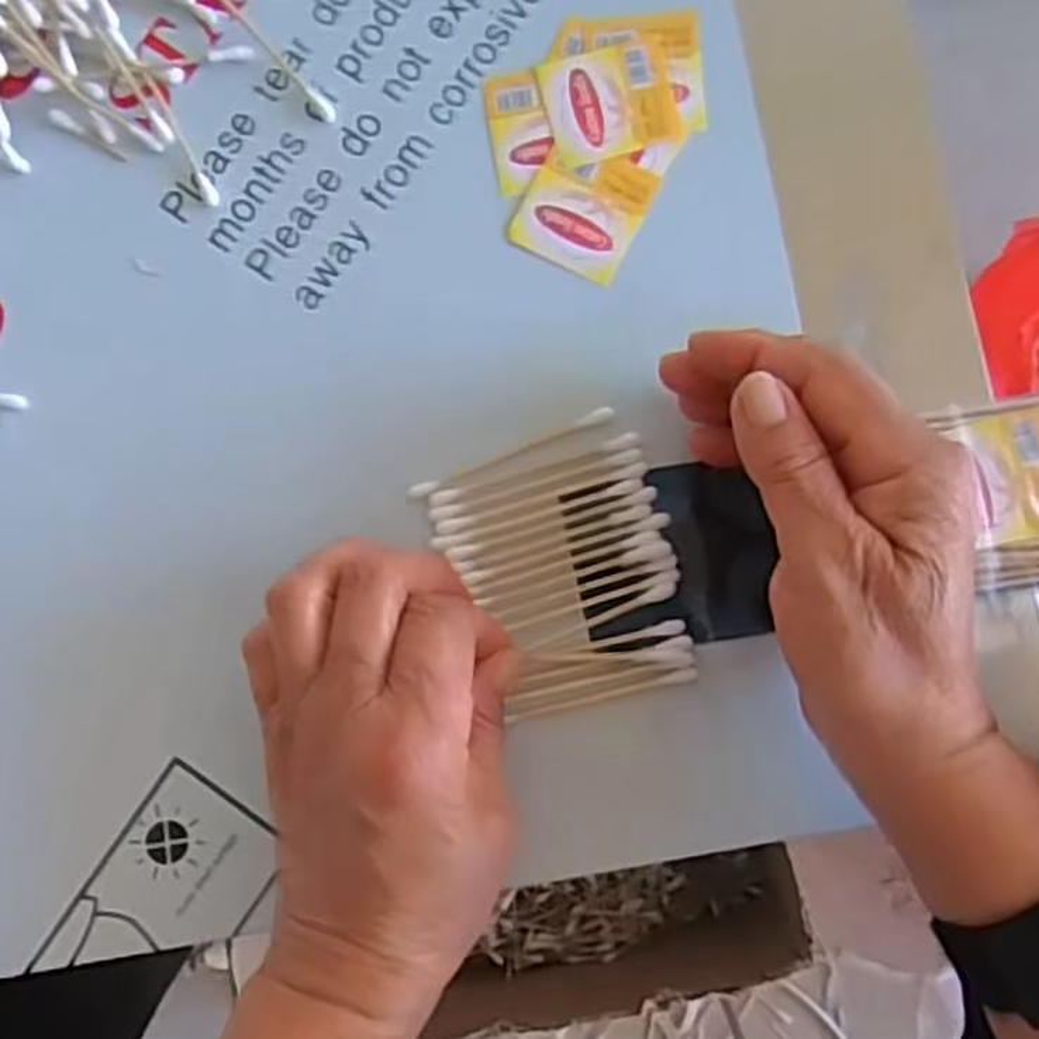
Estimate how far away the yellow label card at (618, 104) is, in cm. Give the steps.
Opposite edges: (547, 120), (669, 83)
Physical size ≈ 4.4 cm
Size in the image = sqrt((669 - 547)^2 + (120 - 83)^2) = 127 px
Focal length ≈ 1000 px
Distance = focal length * physical size / size in the image = 1000 * 4.4 / 127 = 34.6 cm
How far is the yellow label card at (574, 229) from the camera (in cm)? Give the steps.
Opposite edges: (624, 158), (568, 271)
Physical size ≈ 4.3 cm
Size in the image = sqrt((624 - 568)^2 + (271 - 158)^2) = 126 px
Distance = focal length * physical size / size in the image = 1000 * 4.3 / 126 = 34.1 cm
